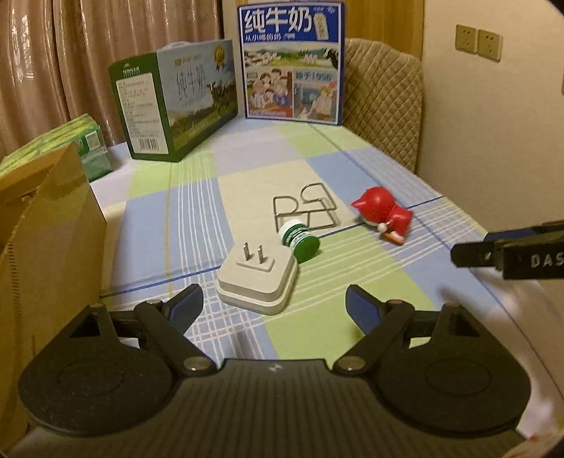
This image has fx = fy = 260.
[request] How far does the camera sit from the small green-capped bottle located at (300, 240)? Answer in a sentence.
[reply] Seen from the camera, the small green-capped bottle located at (300, 240) lies at a depth of 25.0 centimeters.
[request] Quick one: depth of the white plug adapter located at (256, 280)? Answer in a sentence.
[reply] The range from the camera to the white plug adapter located at (256, 280) is 21.3 centimeters.
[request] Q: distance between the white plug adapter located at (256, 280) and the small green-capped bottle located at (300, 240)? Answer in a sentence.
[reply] The 3D distance between the white plug adapter located at (256, 280) and the small green-capped bottle located at (300, 240) comes to 6.1 centimeters.
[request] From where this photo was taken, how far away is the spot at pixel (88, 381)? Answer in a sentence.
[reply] Along the camera's viewing axis, the spot at pixel (88, 381) is 4.3 centimeters out.
